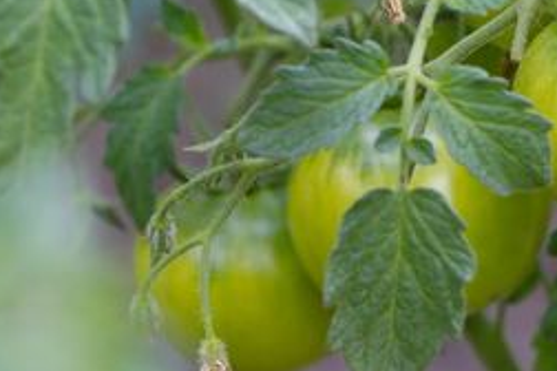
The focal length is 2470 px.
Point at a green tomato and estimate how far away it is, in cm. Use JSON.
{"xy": [471, 202], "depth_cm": 64.0}
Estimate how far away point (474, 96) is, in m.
0.586
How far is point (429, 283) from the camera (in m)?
0.591
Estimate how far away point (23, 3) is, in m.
0.519
